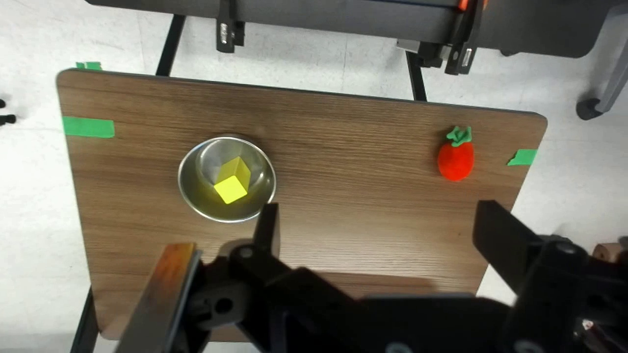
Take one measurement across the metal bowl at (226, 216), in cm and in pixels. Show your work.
Physical size ≈ 12.1 cm
Edges: (197, 212), (256, 147)
Size in pixels = √((256 − 197)² + (212 − 147)²) = 88 px
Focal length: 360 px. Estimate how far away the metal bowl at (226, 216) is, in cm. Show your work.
Distance = focal length × physical size / size in pixels = 360 × 12.1 / 88 = 49.5 cm
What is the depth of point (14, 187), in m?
1.276
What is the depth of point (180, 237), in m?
0.540
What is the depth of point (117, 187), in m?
0.500
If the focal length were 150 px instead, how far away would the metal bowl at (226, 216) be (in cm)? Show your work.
Distance = focal length × physical size / size in pixels = 150 × 12.1 / 88 = 20.6 cm
